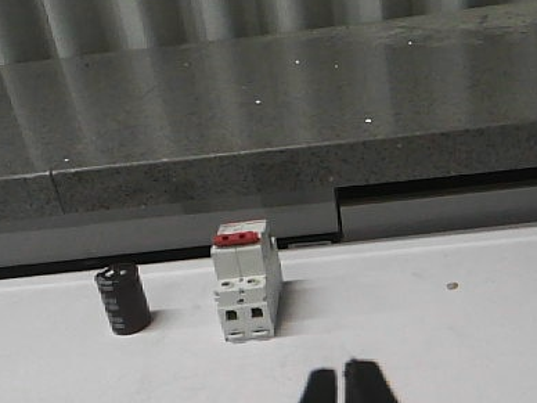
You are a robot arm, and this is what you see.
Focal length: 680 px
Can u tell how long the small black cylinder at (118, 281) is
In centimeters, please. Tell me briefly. The span of the small black cylinder at (118, 281) along its longest direction is 5.2cm.
